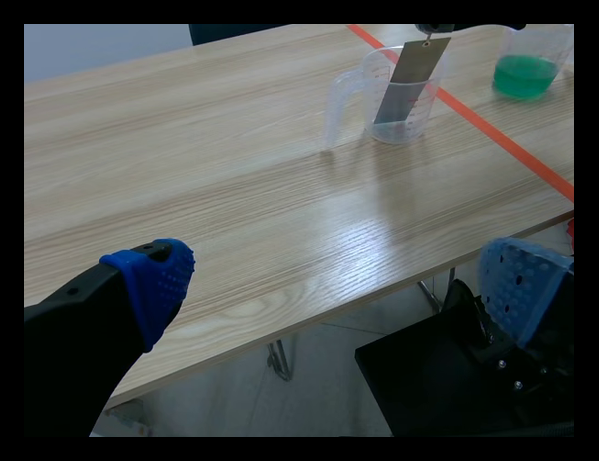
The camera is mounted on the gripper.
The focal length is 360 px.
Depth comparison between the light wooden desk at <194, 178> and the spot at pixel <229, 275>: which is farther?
The light wooden desk at <194, 178>
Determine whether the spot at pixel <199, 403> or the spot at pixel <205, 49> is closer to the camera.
The spot at pixel <205, 49>
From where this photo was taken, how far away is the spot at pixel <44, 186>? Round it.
~44 cm
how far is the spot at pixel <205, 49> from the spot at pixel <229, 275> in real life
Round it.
~50 cm
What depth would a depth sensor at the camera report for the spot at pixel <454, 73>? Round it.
~55 cm
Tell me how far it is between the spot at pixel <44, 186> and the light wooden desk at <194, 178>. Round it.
~19 cm
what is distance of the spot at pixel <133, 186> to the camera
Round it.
~43 cm
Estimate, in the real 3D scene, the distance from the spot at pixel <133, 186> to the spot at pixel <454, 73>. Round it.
~49 cm
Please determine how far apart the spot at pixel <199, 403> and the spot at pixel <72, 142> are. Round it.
~75 cm
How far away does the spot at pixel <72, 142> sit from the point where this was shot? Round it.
~49 cm
